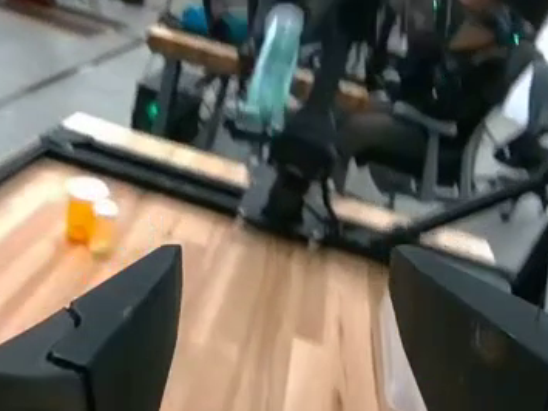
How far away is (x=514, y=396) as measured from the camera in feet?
0.226

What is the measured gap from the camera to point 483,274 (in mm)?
760

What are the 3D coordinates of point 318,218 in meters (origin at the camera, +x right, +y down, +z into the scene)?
(0.065, 0.019, 0.740)

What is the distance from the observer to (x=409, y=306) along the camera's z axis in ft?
0.322

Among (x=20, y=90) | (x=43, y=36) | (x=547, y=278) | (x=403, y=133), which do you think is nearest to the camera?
(x=547, y=278)

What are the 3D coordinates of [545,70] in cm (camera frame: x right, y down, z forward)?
(170.3, -85.0, 316.3)

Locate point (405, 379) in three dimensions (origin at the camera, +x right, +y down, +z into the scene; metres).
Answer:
(0.138, 0.183, 0.543)

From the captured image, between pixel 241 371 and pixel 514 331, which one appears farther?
pixel 241 371

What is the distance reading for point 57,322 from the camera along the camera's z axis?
69 mm

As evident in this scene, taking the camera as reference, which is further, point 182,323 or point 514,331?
point 182,323

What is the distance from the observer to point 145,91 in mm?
2160

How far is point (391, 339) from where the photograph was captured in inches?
23.39

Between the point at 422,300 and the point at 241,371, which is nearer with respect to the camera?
the point at 422,300

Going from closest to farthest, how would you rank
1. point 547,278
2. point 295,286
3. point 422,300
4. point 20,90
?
point 422,300
point 295,286
point 547,278
point 20,90

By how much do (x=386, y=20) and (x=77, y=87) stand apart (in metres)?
3.289

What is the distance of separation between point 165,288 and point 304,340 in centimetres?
49.1

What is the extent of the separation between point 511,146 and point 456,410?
3.612 metres

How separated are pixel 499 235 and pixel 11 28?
399.0 cm

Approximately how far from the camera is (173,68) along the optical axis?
1794mm

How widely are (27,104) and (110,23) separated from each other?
2397 millimetres

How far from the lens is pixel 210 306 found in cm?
56.1

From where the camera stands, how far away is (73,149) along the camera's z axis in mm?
755

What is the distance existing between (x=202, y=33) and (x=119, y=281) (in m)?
1.928
